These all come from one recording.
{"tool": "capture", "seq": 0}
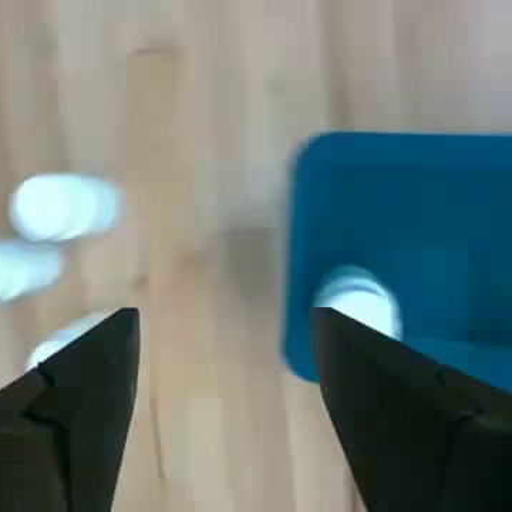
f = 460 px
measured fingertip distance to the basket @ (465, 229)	22.4 centimeters
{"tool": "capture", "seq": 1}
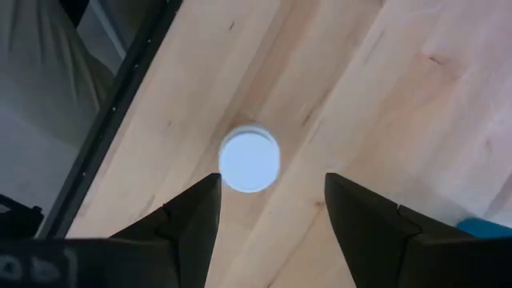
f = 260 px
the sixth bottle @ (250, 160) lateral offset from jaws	left: 1.3 centimeters
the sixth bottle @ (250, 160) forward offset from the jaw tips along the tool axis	3.9 centimeters
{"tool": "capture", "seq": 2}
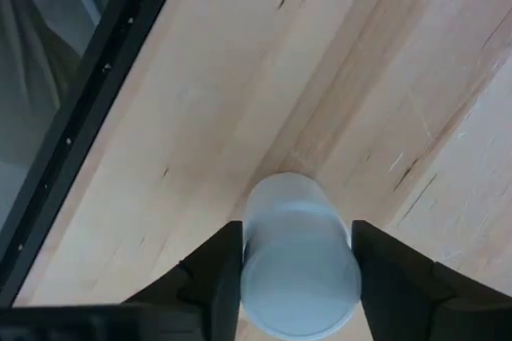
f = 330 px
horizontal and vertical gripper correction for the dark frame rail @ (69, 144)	left: 10.5 centimeters / up: 1.8 centimeters
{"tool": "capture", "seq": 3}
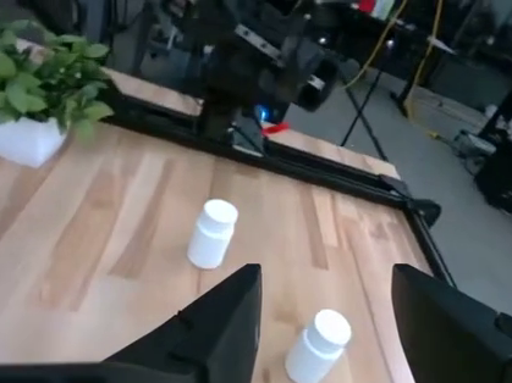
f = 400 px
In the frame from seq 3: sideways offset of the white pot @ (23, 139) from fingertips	left: 30.4 centimeters
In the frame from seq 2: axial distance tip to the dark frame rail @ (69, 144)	5.5 centimeters
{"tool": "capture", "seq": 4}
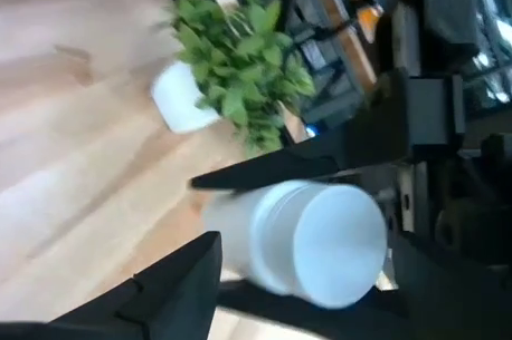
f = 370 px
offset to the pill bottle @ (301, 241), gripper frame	left: 0.5 centimeters / up: 0.4 centimeters / back: 0.2 centimeters
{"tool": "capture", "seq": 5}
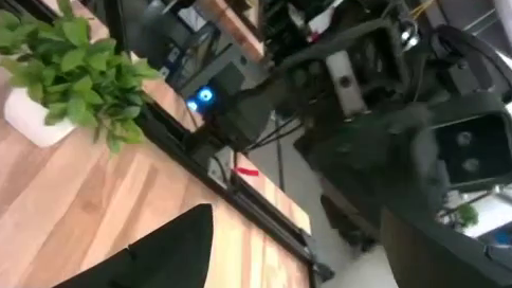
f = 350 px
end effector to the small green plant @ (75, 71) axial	22.5 centimeters
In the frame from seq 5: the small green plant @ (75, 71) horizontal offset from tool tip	left: 19.0 centimeters
